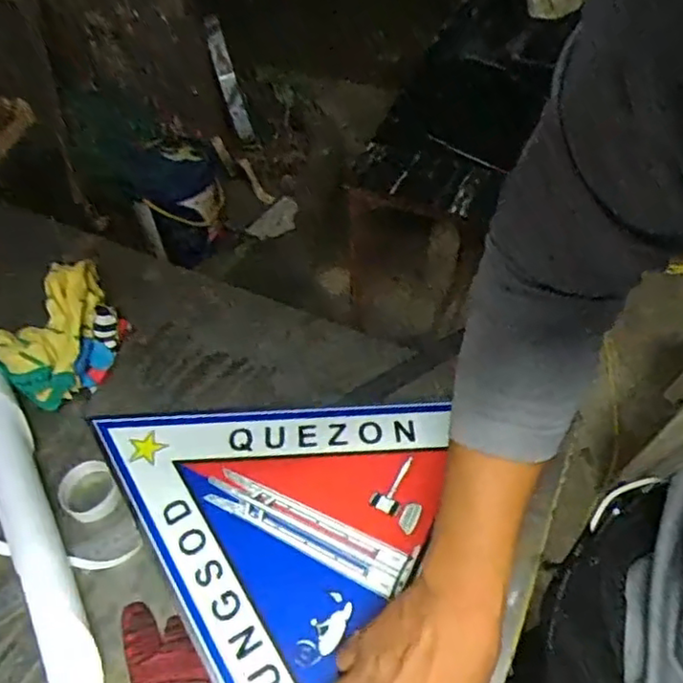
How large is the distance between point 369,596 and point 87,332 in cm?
41.8

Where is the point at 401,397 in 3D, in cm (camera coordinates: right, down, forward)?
(6.7, 6.2, 70.4)

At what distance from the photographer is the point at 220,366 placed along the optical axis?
0.713 metres

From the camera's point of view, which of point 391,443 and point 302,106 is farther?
point 302,106

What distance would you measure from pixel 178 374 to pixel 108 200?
0.798 metres

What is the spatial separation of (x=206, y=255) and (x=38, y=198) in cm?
56.4

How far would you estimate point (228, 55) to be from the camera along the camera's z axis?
1.667 meters

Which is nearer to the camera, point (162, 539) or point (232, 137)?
point (162, 539)

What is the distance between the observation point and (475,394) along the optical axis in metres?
0.422

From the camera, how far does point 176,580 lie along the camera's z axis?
0.528m

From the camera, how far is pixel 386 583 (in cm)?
52.1

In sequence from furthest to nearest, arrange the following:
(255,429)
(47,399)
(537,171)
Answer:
(47,399)
(255,429)
(537,171)

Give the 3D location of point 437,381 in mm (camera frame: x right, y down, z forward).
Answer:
(108, 45, 712)

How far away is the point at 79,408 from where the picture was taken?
2.272 feet

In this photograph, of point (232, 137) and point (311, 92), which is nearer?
point (232, 137)

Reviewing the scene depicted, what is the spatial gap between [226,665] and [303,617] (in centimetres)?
6.9

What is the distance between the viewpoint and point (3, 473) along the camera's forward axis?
62.2cm

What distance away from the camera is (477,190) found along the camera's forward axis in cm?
114.1

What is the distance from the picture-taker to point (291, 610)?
513 millimetres

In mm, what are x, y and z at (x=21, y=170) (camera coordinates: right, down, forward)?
(-497, -265, 985)

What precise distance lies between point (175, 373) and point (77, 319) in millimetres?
118

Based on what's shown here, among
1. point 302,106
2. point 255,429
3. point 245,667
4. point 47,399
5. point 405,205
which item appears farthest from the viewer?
point 302,106

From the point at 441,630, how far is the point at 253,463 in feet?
0.775
